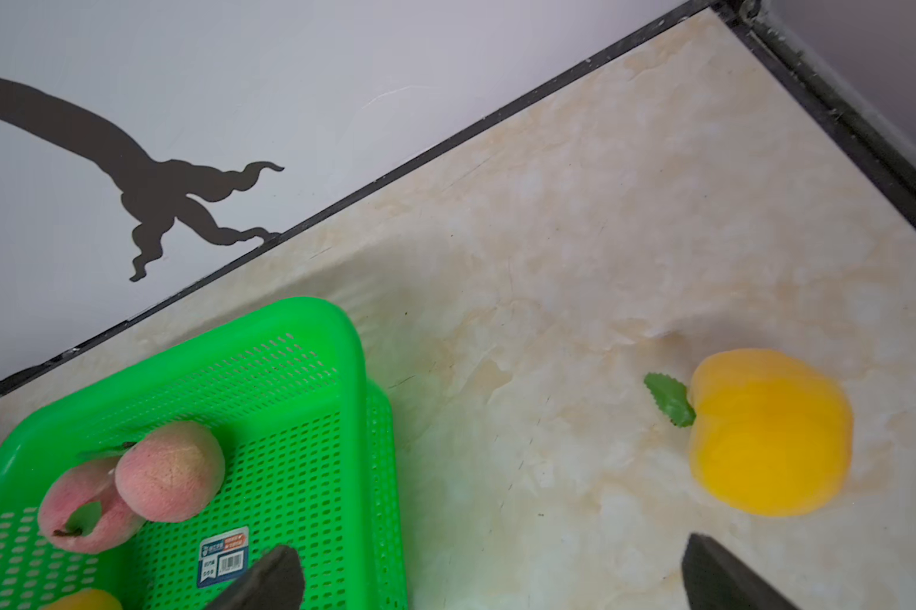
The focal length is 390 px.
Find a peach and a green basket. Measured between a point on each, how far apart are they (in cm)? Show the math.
Peach: pixel (169, 473), depth ≈ 31.1 cm
Green basket: pixel (267, 379), depth ≈ 32.3 cm
Gap in the image plane ≈ 9.8 cm
Depth gap = 32.3 − 31.1 = 1.2 cm
Distance = √(gap in the image plane² + depth gap²) = √(9.8² + 1.2²) = 9.9 cm
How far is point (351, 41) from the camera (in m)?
0.358
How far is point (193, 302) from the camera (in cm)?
48.1
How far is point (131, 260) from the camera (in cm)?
47.8
